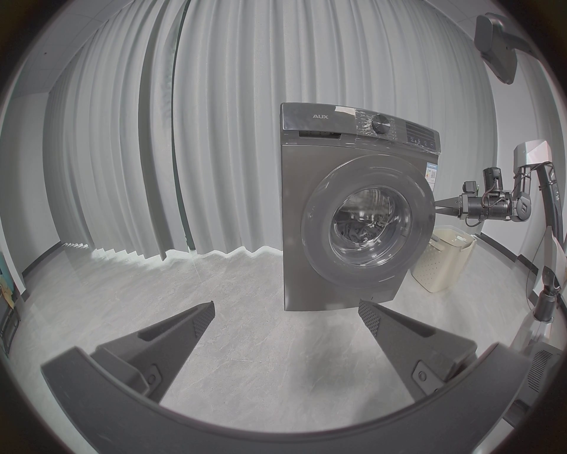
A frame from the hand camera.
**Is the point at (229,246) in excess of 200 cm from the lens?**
No.

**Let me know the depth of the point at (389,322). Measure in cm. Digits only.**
6.2

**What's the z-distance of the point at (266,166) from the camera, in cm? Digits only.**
92.0

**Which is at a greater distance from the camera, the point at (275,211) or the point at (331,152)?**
point at (275,211)

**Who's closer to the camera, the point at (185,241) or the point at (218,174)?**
point at (218,174)

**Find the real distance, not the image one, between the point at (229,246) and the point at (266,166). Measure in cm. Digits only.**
65.7

